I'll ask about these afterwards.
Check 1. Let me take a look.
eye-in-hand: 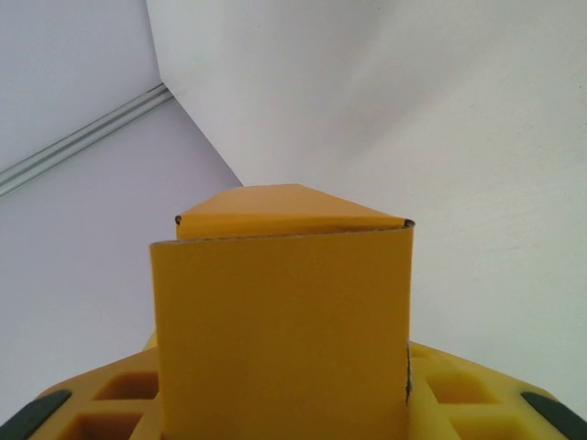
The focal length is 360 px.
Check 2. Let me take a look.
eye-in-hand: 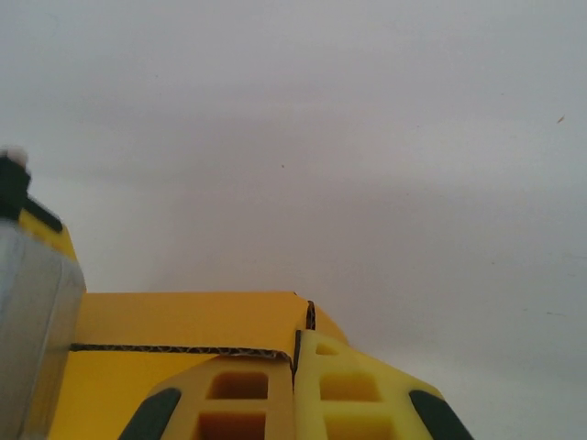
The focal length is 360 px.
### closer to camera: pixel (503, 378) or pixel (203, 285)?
Pixel (503, 378) sits closer.

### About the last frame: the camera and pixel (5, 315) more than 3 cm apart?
Yes.

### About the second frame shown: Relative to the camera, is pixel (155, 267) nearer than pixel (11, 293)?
No.

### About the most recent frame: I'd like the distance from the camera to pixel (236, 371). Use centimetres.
About 7.2 cm from the camera.

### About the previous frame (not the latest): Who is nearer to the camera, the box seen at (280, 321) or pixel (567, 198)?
The box seen at (280, 321) is nearer.

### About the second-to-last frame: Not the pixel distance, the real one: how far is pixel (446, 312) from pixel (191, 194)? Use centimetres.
They're about 58.7 cm apart.

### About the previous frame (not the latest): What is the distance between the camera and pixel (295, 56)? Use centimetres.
Around 32.7 cm.

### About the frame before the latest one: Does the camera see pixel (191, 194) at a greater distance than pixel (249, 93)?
Yes.

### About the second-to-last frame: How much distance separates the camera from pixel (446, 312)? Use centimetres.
It's roughly 40.6 cm from the lens.

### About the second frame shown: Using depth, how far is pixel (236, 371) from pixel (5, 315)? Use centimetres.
My estimate is 4.9 cm.

